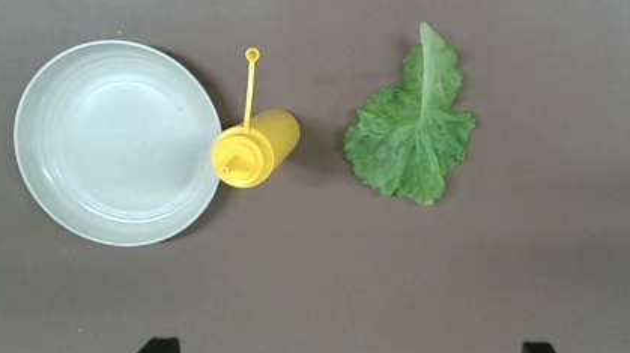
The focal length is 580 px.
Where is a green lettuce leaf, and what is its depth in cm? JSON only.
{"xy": [414, 123], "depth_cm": 55.1}
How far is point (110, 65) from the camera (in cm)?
55.0
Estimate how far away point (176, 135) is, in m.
0.57
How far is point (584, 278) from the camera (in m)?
0.60
